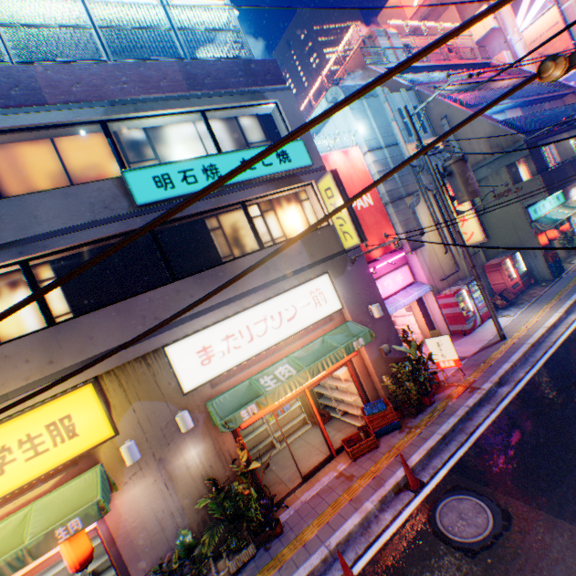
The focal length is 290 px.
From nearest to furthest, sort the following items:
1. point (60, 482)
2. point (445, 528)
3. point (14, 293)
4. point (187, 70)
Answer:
1. point (445, 528)
2. point (60, 482)
3. point (14, 293)
4. point (187, 70)

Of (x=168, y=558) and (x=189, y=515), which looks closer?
(x=168, y=558)

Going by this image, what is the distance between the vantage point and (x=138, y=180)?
759 centimetres

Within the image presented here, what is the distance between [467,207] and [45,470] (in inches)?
691

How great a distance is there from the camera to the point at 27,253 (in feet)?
21.2

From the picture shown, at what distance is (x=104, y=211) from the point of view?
7.22m

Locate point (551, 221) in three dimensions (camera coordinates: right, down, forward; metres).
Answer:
(14.13, -3.57, 15.56)

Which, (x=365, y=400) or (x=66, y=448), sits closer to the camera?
(x=66, y=448)

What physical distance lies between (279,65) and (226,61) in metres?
70.5

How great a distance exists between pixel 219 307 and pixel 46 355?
3840 millimetres

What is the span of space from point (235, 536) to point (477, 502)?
5311mm

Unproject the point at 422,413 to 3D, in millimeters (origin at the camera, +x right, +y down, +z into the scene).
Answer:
(4298, 3997, 9316)

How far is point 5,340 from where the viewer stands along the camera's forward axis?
6.54m

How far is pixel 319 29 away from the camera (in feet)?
201

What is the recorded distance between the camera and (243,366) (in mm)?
8512

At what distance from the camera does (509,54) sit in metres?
28.4

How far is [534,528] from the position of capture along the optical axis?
5.16 metres

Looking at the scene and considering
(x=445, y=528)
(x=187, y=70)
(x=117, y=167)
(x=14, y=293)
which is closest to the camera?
(x=445, y=528)

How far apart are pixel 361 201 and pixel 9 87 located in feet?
37.8

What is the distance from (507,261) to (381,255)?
27.0ft

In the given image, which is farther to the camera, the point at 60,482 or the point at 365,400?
the point at 365,400

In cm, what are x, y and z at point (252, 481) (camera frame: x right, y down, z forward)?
(-92, 503, 759)

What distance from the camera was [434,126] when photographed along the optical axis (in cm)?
1759
